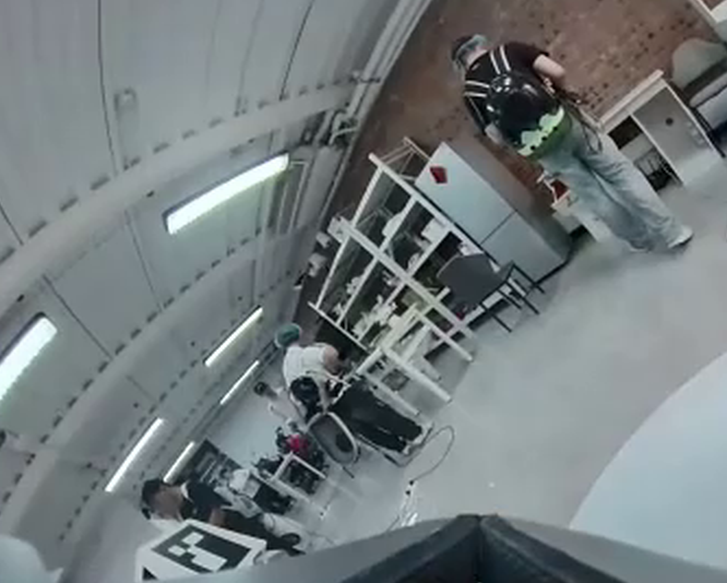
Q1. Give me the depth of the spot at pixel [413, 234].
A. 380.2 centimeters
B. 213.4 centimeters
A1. A

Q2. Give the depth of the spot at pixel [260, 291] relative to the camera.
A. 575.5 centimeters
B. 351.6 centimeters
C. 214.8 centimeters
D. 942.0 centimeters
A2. A

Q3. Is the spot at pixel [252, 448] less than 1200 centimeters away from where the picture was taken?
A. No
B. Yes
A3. B

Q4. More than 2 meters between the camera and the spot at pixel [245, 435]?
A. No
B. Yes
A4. B

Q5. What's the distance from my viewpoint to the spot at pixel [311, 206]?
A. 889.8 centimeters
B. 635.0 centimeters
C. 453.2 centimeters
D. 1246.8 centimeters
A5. C

